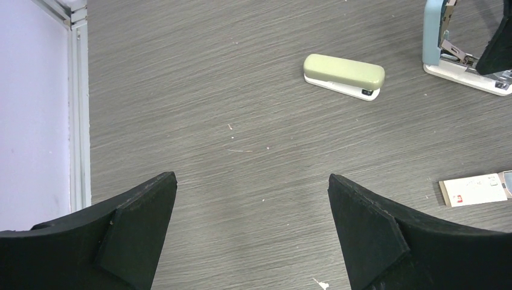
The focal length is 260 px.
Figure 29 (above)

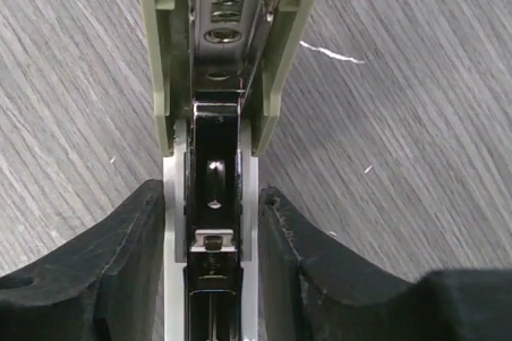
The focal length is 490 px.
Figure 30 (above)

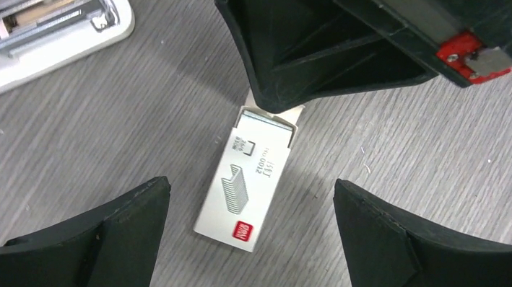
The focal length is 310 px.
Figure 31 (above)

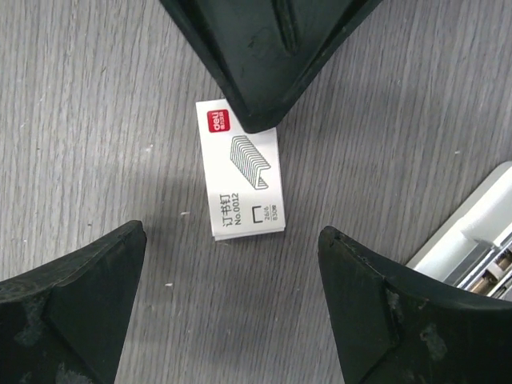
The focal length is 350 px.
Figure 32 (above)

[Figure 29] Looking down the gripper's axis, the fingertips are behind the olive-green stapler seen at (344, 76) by 198 mm.
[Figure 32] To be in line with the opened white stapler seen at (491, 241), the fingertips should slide 106 mm right.
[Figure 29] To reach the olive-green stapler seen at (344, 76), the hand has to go right.
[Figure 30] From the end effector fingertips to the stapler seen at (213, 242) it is 23 mm.
